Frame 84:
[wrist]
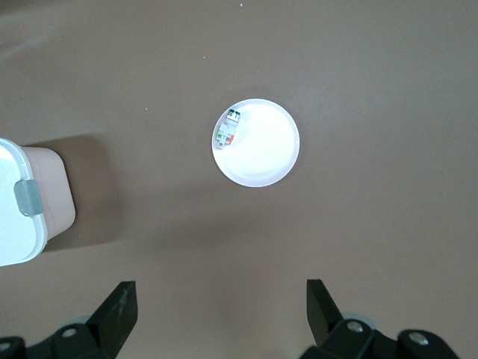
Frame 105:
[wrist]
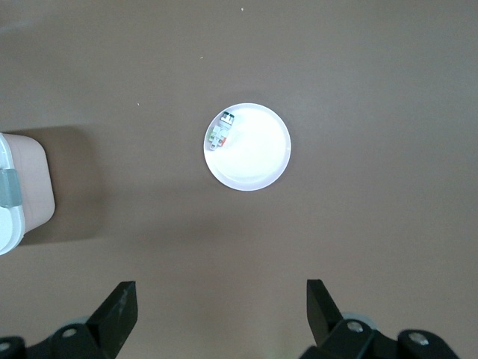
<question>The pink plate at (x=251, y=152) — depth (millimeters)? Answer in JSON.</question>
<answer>{"answer_mm": 626}</answer>
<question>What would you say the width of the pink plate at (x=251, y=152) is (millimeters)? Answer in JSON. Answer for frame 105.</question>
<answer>{"answer_mm": 186}</answer>
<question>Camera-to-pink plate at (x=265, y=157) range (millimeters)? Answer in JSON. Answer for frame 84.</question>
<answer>{"answer_mm": 623}</answer>
